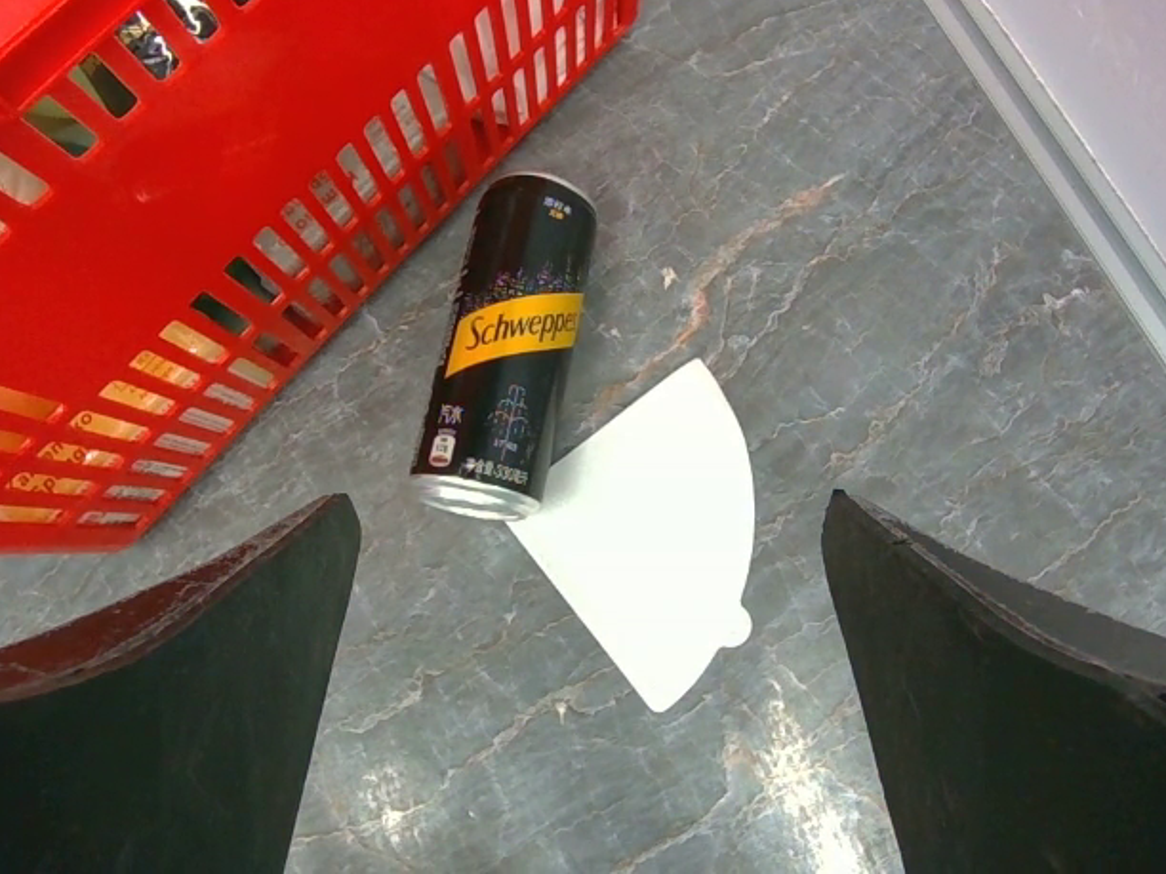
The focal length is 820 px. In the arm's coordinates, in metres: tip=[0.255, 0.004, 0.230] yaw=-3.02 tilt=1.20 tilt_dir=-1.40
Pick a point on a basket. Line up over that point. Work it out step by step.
Basket: at (48, 349)
Where the gripper would land: (655, 611)
Gap right in the image ≈ -0.182 m
Gap up in the image ≈ 0.073 m
Image right, in the arm's axes = (cos(yaw), sin(yaw)) = (cos(-3.02), sin(-3.02)) = (-0.993, -0.121)
Image up, in the arm's axes = (-sin(yaw), cos(yaw)) = (0.121, -0.993)
Move = gap right × image right + gap up × image up = -0.182 × (-0.993, -0.121) + 0.073 × (0.121, -0.993) = (0.190, -0.050) m
New position = tip + move = (0.255, 0.004) + (0.190, -0.050) = (0.445, -0.046) m
Distance to move = √(0.190² + (-0.050)²) = 0.196 m
Lined up to begin with (within 0.02 m)? 0.196 ≥ 0.02, so no
